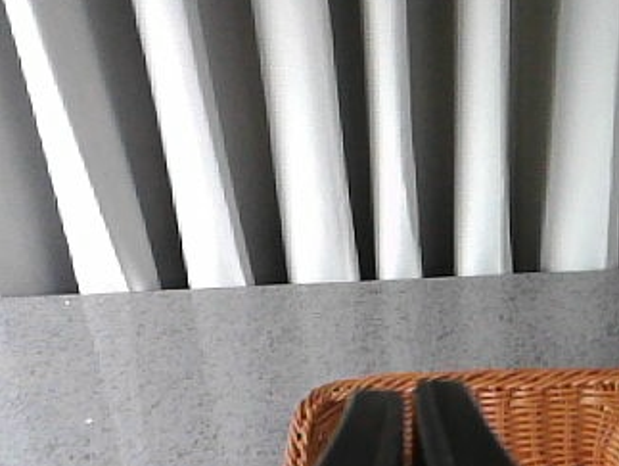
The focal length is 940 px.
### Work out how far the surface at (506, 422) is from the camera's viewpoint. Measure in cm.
60.4 cm

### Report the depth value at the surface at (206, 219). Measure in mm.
814 mm

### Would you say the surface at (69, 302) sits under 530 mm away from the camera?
nope

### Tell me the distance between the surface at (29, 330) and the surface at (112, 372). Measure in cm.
10.2 cm

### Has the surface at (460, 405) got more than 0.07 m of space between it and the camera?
yep

